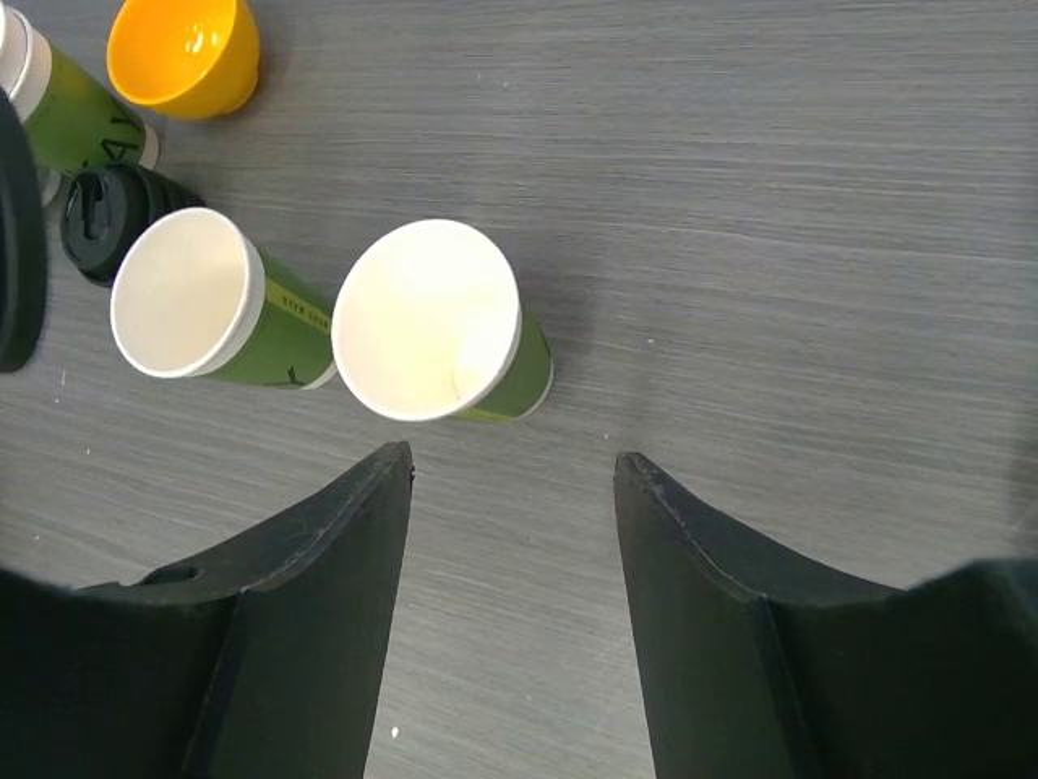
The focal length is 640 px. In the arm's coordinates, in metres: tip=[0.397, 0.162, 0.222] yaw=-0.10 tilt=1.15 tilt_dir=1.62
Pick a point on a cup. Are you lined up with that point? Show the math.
Cup: at (203, 307)
Spot straight below the gripper: (632, 513)
Offset right in the picture: about -0.205 m
Offset up in the picture: about 0.100 m
Picture right, in the arm's axes = (cos(yaw), sin(yaw)) = (cos(-0.10), sin(-0.10)) = (0.995, -0.100)
Picture up, in the arm's axes = (-sin(yaw), cos(yaw)) = (0.100, 0.995)
Move = offset right * picture right + offset up * picture up = -0.205 * (0.995, -0.100) + 0.100 * (0.100, 0.995) = (-0.194, 0.120) m
Goal = tip + move = (0.397, 0.162) + (-0.194, 0.120) = (0.203, 0.282) m
Length of the move = sqrt((-0.194)^2 + 0.120^2) = 0.228 m
Lined up (within 0.02 m)? 0.228 >= 0.02, so no
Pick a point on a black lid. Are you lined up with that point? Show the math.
Black lid: at (23, 239)
Spot straight below the gripper: (632, 513)
Offset right in the picture: about -0.124 m
Offset up in the picture: about 0.058 m
Picture right, in the arm's axes = (cos(yaw), sin(yaw)) = (cos(-0.10), sin(-0.10)) = (0.995, -0.100)
Picture up, in the arm's axes = (-sin(yaw), cos(yaw)) = (0.100, 0.995)
Move = offset right * picture right + offset up * picture up = -0.124 * (0.995, -0.100) + 0.058 * (0.100, 0.995) = (-0.118, 0.070) m
Goal = tip + move = (0.397, 0.162) + (-0.118, 0.070) = (0.279, 0.232) m
Length of the move = sqrt((-0.118)^2 + 0.070^2) = 0.137 m
Lined up (within 0.02 m)? 0.137 >= 0.02, so no
